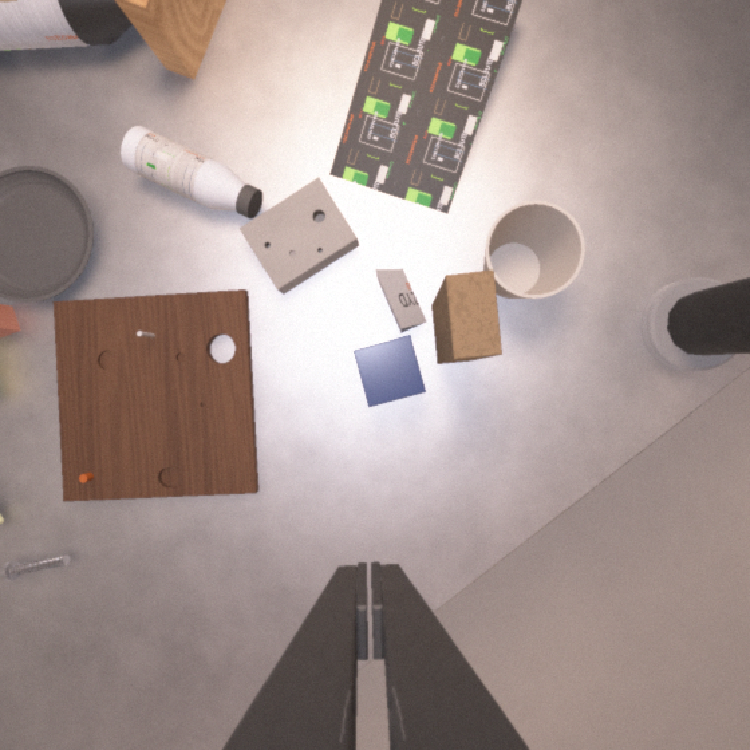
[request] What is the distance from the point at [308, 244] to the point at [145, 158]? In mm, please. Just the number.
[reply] 174
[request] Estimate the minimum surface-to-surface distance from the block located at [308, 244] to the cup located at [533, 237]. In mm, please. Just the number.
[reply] 122
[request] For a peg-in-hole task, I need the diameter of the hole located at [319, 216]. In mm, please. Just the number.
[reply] 13
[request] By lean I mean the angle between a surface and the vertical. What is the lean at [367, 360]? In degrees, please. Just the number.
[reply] 90
